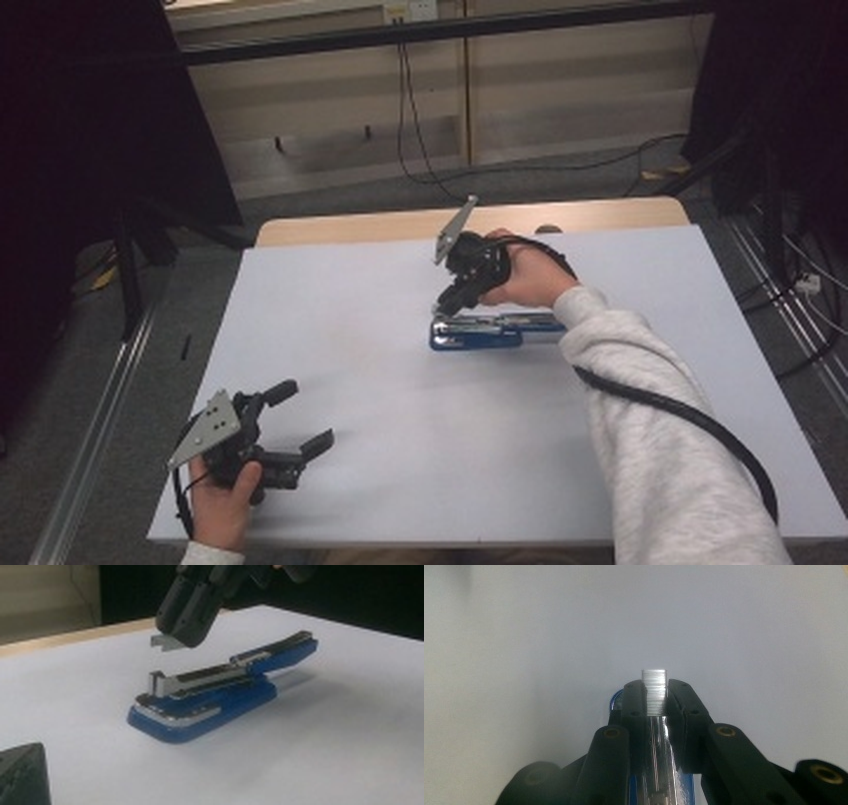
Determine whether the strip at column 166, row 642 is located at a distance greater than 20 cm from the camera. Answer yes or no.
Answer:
yes
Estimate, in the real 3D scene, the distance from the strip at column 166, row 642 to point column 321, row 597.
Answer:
67.1 cm
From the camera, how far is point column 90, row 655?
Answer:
45.6 cm
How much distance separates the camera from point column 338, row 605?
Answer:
90.2 cm
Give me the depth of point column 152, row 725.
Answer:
31.4 cm
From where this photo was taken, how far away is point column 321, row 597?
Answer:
91.9 cm
